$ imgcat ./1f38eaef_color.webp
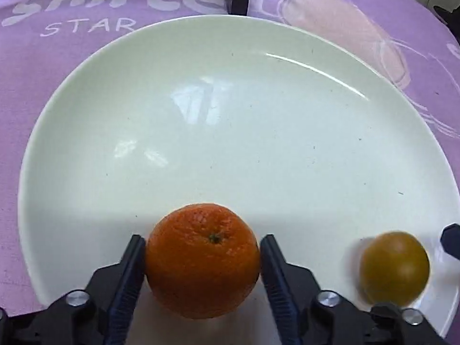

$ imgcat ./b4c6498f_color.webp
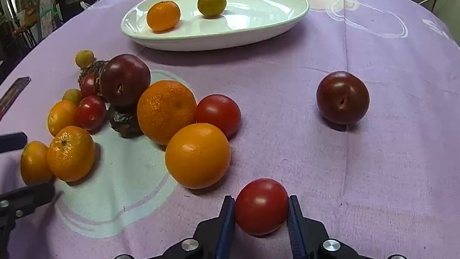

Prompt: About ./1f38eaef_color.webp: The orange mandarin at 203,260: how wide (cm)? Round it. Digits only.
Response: 4

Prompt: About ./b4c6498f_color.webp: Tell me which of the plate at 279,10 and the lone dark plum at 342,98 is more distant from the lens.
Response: plate

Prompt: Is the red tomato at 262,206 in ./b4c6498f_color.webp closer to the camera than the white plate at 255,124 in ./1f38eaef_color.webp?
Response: Yes

